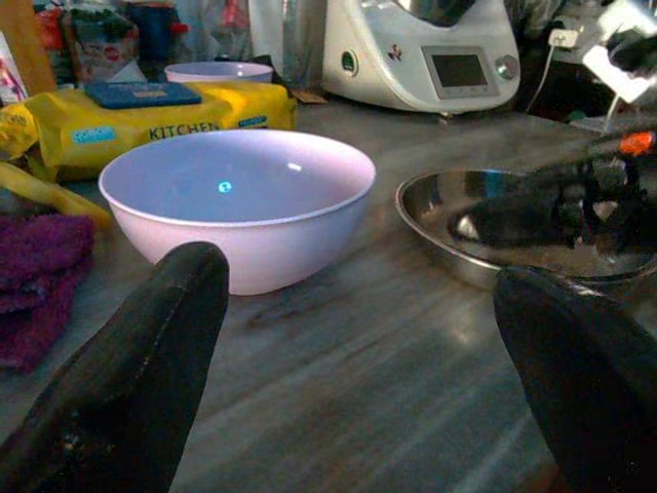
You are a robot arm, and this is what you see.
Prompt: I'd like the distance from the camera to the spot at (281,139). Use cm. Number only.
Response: 27.8

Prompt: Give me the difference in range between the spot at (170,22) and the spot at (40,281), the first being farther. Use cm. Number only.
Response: 37.8

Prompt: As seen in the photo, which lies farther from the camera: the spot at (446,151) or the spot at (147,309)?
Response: spot at (446,151)

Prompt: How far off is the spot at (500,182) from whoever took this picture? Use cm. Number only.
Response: 30.4

